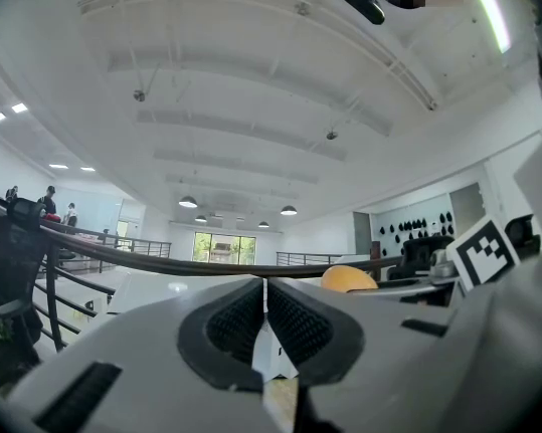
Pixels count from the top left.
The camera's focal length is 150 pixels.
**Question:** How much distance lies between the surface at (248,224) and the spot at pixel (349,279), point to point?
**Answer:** 23.7 ft

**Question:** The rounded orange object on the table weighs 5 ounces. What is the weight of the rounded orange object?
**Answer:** 5 ounces

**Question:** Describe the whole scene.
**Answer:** A dark two-jawed gripper reaches over a pale work surface, with a rounded orange object and a black-and-white marker to the right. Behind it, dark railings run across a bright, high-ceilinged room with hanging lamps and a window showing greenery. A few people are visible on the far left, and dark items hang on a wall at the right.

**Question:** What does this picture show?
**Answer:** It is a wide-angle view from a gripper over a pale surface in a large, white-walled indoor space with railings and hanging lamps.

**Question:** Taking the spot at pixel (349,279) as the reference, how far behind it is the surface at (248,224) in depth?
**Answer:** 23.4 ft

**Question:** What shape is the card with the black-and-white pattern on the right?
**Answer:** The card looks square and is tilted at an angle.

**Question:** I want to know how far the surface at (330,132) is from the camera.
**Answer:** 7.1 ft

